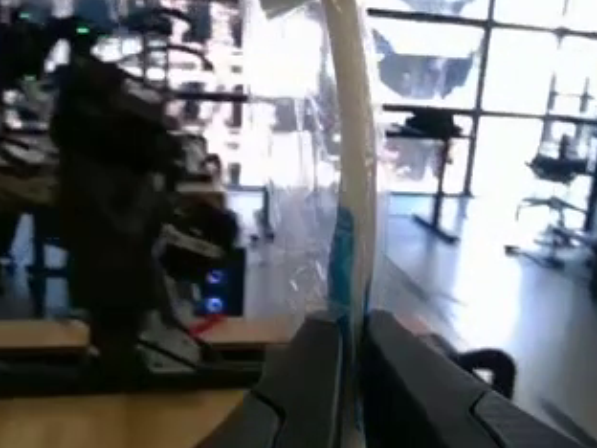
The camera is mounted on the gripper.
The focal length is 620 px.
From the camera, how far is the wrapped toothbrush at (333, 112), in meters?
0.114 meters

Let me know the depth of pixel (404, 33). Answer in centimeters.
454.9 centimeters

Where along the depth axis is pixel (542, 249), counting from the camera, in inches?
165.0 inches

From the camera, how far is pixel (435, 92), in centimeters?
464.6 centimeters

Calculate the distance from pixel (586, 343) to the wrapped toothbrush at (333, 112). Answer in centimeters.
317.4 centimeters

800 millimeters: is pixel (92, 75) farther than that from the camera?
no

